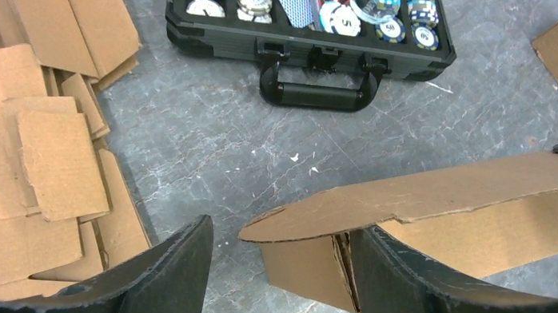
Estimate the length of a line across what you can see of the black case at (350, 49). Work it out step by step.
Real size ≈ 31.9 cm
Endpoints: (180, 49), (453, 49)
Apparent size = 453 - 180 = 273 px
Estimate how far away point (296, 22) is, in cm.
37.3
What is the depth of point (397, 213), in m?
0.132
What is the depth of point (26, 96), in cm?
27.8
